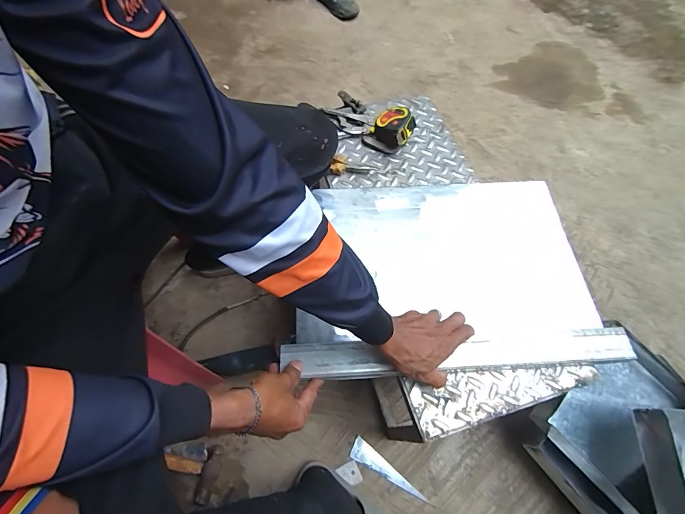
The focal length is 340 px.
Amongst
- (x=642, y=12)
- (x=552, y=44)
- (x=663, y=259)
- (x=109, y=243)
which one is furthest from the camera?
(x=642, y=12)

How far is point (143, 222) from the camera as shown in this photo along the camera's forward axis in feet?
1.406

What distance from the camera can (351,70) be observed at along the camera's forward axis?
4.367ft

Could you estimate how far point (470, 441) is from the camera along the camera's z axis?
749 mm

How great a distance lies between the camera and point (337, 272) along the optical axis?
349 mm

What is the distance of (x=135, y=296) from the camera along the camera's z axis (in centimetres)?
39.5

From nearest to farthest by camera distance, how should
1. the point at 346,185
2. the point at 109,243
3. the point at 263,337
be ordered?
the point at 109,243
the point at 346,185
the point at 263,337

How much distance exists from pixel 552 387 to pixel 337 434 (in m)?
0.445

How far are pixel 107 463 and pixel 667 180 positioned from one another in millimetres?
1576

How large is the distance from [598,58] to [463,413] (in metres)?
1.668

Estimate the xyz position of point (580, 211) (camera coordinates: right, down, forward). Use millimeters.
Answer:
(735, -142, 1060)

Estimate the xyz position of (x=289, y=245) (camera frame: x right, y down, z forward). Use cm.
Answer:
(-4.8, -1.1, 31.2)

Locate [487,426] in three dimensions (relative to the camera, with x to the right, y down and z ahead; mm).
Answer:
(320, 375, 756)

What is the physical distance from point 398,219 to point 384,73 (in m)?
0.923

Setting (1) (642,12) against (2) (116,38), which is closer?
(2) (116,38)

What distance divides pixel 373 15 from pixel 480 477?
169.6 cm

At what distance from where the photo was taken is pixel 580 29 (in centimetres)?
150.9

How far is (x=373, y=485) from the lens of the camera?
2.327ft

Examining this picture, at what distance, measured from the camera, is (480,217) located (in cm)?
64.9

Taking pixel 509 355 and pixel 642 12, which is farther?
pixel 642 12

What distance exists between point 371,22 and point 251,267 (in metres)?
1.544

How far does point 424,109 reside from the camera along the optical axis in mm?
791

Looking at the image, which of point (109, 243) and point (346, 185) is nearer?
point (109, 243)
